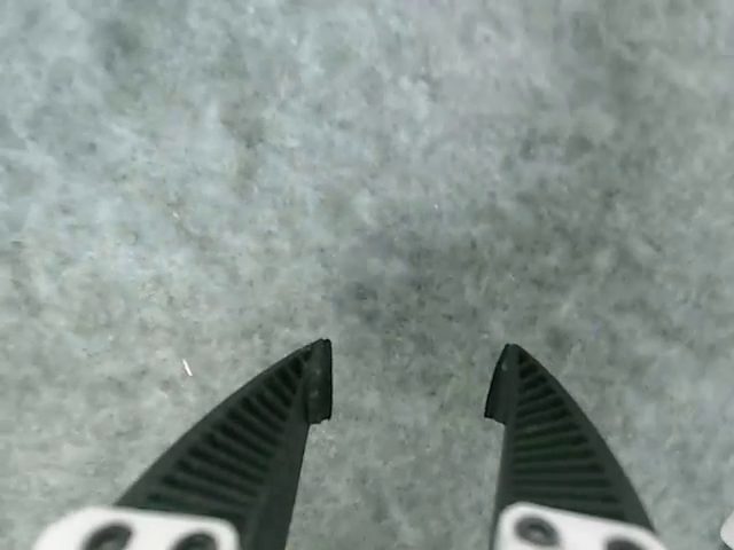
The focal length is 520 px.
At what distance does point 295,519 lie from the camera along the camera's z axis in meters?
0.15

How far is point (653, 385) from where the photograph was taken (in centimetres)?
15.1

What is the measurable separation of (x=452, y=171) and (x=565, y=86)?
37 millimetres

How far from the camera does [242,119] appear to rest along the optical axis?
13.4cm

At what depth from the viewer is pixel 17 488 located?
14.0 cm

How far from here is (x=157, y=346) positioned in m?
0.14

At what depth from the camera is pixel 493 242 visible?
142 mm

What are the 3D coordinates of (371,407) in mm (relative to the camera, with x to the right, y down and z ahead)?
(3, 39, 146)

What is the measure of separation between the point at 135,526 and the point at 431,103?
0.371 feet

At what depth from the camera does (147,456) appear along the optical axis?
0.14 m

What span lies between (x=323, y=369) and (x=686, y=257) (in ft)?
0.35

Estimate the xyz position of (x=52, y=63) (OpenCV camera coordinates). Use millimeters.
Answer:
(-76, -51, 129)

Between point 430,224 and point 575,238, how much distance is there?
0.04 m

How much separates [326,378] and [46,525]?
0.09m

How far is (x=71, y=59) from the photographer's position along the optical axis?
0.13 m

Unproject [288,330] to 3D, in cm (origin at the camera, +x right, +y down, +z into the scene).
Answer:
(-2.0, 1.7, 14.1)

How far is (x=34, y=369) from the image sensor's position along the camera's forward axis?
0.14 meters

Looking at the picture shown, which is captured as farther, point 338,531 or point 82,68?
point 338,531

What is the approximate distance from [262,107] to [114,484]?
4.30 inches

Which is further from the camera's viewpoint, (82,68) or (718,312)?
(718,312)
